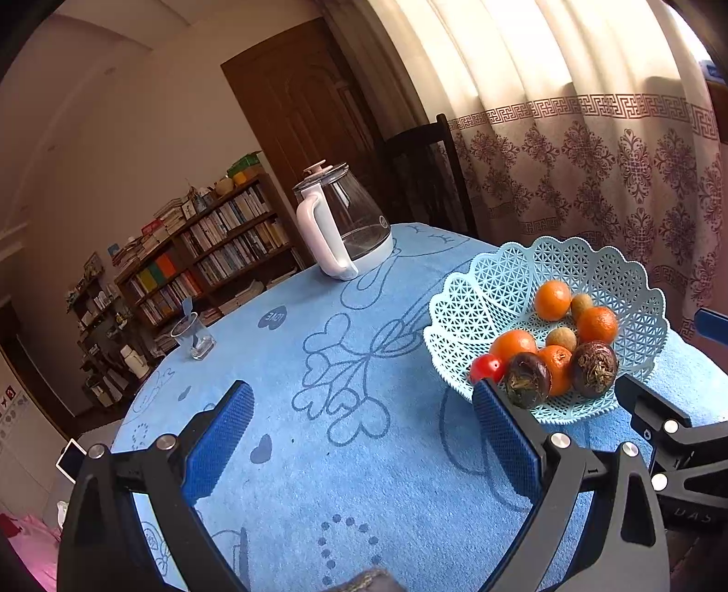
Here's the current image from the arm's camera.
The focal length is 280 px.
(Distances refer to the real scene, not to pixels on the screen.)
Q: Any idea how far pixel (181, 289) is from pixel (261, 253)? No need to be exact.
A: 30 inches
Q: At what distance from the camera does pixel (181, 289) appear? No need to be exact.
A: 76 inches
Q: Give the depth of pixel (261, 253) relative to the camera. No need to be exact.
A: 75 inches
